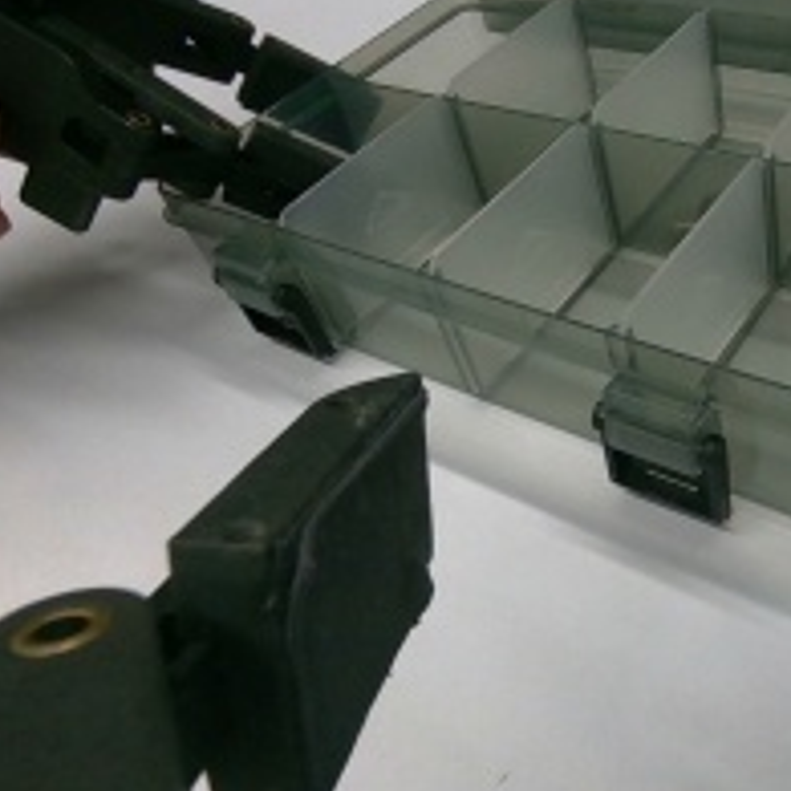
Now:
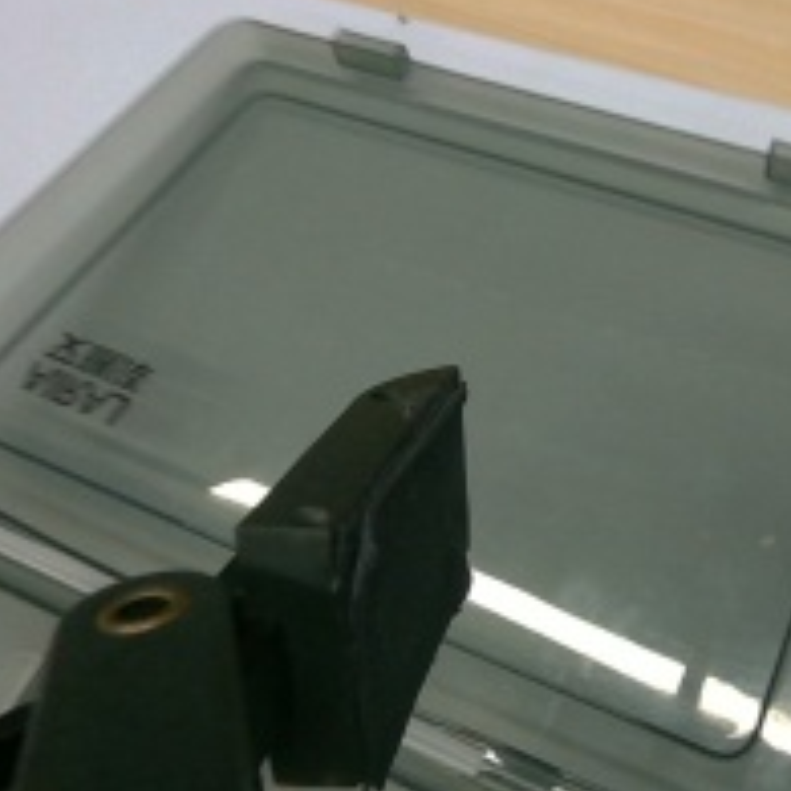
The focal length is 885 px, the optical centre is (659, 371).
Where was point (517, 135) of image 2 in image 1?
out of view
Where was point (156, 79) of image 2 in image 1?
out of view
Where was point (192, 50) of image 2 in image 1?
out of view
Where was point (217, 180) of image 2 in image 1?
out of view
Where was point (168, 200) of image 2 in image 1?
out of view
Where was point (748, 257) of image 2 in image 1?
out of view
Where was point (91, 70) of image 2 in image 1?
out of view
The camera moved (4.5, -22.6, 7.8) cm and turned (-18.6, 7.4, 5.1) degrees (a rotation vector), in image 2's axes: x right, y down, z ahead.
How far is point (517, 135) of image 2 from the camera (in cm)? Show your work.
Match in image 1: out of view, so can't triangulate
Depth by eye ≈ 21.9 cm
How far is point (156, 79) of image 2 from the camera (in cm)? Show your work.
Match in image 1: out of view, so can't triangulate
Depth by eye ≈ 24.0 cm
